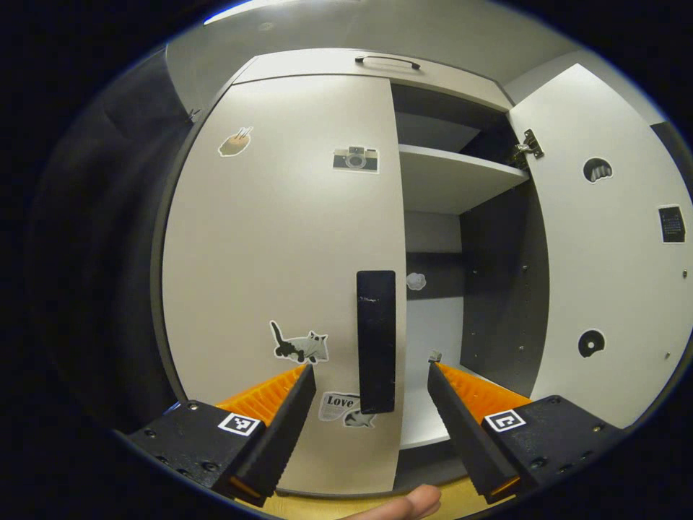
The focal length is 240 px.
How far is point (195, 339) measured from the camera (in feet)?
0.597

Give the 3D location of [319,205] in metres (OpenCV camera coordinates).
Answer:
(-0.026, -0.057, 0.208)

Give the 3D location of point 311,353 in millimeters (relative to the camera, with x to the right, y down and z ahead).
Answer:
(-34, 96, 193)

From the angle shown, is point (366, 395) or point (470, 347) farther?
point (470, 347)

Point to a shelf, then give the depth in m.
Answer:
(456,180), 0.333 m

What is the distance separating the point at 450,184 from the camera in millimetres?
348

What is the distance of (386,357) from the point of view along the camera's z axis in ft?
0.539

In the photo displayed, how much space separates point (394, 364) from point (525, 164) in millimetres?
383

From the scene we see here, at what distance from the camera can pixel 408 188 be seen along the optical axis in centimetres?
38.3

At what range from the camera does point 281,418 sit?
0.079 metres

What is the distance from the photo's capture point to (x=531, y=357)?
257 mm

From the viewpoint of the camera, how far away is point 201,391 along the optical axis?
17.6 cm

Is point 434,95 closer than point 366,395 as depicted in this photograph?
No

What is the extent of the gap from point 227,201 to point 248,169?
4.4cm

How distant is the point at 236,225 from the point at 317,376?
0.579 feet

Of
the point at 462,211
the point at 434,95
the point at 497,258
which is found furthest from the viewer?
the point at 462,211

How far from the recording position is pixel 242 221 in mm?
199

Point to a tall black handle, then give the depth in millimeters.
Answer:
[376, 340], 165 millimeters

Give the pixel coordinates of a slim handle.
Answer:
(388, 61)

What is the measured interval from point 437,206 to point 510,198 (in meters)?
0.174
